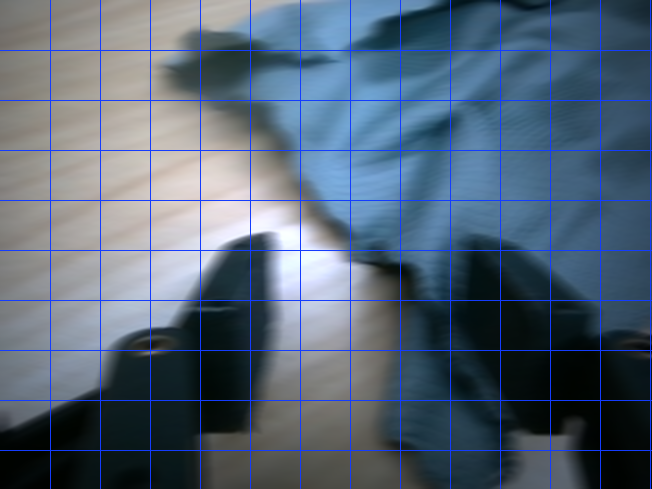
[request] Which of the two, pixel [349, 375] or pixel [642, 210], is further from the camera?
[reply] pixel [642, 210]
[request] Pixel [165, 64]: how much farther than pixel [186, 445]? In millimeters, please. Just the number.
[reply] 103
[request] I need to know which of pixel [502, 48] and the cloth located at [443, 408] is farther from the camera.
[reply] pixel [502, 48]
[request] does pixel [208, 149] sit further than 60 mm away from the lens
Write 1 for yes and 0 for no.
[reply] 1
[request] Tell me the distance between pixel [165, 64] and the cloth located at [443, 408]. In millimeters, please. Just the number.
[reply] 139
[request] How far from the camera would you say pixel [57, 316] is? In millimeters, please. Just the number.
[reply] 101
